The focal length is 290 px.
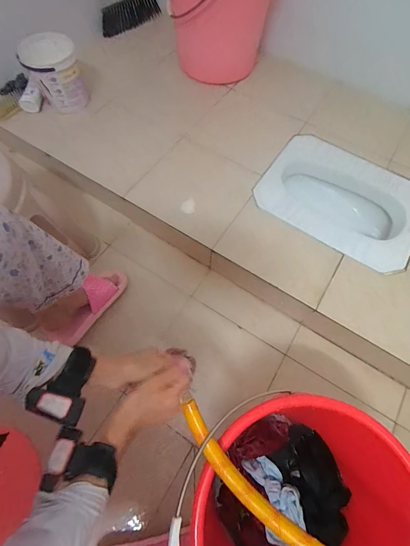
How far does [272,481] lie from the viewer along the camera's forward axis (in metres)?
0.570

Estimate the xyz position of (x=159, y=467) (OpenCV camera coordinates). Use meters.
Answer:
(-0.104, 0.445, 0.662)

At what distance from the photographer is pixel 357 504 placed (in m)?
0.533

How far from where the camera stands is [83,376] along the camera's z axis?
0.394 meters

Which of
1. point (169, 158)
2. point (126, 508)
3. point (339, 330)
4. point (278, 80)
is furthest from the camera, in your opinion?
point (278, 80)

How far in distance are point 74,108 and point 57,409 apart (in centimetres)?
89.4

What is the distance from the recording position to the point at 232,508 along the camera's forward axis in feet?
1.842

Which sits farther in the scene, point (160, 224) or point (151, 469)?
point (160, 224)

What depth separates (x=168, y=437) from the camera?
0.684m

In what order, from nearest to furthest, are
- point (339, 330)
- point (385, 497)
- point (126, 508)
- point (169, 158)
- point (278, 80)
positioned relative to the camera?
point (385, 497), point (126, 508), point (339, 330), point (169, 158), point (278, 80)

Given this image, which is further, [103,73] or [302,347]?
[103,73]

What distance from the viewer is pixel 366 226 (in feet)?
2.650

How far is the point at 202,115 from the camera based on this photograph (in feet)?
3.252

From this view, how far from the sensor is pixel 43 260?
1.587 ft

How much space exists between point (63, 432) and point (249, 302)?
20.87 inches

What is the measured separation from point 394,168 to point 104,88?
962 millimetres

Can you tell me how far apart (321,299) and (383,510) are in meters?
0.409

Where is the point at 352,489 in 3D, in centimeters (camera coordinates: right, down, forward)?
(28.3, 41.6, 54.8)

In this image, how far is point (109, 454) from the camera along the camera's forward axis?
36.3cm

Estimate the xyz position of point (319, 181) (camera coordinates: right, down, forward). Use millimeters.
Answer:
(357, -285, 881)

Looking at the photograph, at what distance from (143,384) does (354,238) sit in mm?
682

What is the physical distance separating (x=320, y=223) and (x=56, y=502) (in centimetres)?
81.1

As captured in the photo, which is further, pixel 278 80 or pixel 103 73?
pixel 278 80
